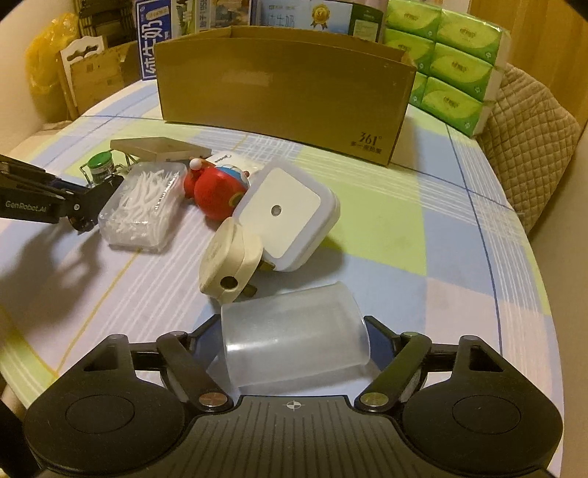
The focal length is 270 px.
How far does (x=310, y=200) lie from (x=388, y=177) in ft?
0.54

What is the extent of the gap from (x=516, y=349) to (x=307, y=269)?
189mm

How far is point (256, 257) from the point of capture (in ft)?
0.48

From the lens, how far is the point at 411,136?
1.248 ft

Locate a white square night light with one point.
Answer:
(290, 213)

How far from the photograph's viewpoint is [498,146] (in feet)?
1.76

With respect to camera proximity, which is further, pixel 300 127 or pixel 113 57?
pixel 113 57

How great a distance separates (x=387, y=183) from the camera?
28.3cm

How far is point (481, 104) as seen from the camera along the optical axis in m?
0.37

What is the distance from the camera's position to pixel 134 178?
216mm

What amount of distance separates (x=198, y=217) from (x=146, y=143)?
116 millimetres

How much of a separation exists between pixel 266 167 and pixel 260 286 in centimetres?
8.4

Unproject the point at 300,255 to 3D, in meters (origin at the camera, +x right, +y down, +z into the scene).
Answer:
(0.004, 0.001, 0.169)

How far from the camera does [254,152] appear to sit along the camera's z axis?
30.2 centimetres

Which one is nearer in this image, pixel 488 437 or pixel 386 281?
pixel 488 437

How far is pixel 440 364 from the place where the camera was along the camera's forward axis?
0.08 meters

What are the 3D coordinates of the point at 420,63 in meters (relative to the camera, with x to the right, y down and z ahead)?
(0.258, -0.392, 0.419)

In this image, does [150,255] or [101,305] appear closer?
[101,305]
